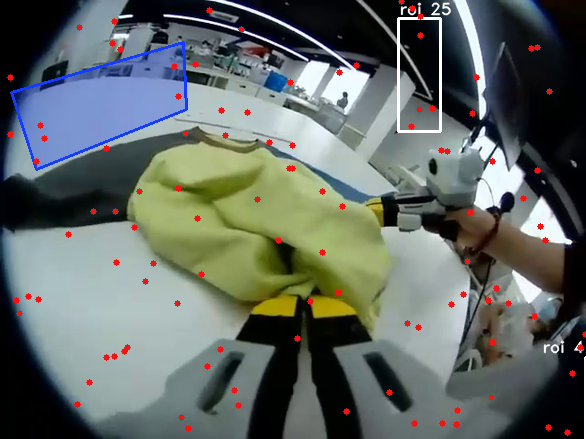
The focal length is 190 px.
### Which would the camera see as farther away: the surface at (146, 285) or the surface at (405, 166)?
The surface at (405, 166)

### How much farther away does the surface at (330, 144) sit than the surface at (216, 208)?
52.1 centimeters

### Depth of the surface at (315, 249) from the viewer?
11.7 centimeters

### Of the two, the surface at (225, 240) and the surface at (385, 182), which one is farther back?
The surface at (385, 182)

